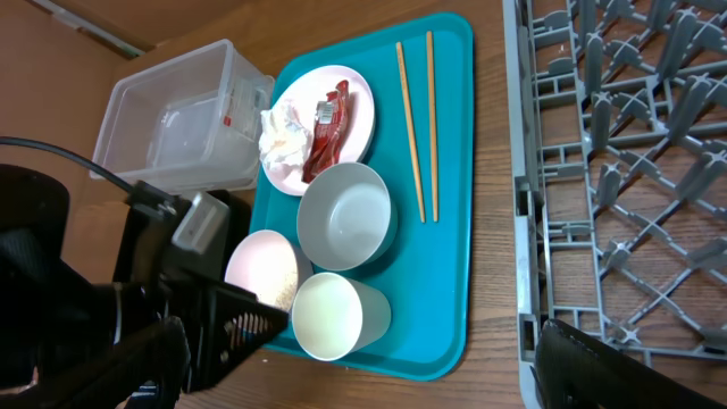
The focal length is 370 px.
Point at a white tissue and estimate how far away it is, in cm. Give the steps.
Location: (286, 140)
Edge pixels: (285, 100), (285, 176)
Size in pixels = 176 - 100 = 76 px
Physical size ~ 11.2 cm
Depth = focal length * physical size / size in pixels = 370 * 11.2 / 76 = 54.5 cm
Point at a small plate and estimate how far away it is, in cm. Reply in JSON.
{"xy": [307, 91], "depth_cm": 52.3}
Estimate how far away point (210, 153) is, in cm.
46.2
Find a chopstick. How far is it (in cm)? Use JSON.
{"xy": [400, 51], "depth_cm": 46.6}
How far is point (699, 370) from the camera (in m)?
0.26
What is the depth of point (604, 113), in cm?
26.4
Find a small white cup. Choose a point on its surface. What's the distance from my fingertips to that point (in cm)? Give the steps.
Where the fingertips would meet: pixel (359, 338), depth ~ 9.5 cm
Small white cup: pixel (342, 310), depth ~ 32.8 cm
Forward = object depth - fingertip depth = 32.8 - 9.5 = 23.3 cm
Right of the fingertips ~ -1.6 cm
Down from the fingertips ~ 6.1 cm
Distance = sqrt(forward**2 + right**2 + down**2) = sqrt(23.3**2 + (-1.6)**2 + 6.1**2) = 24.1 cm
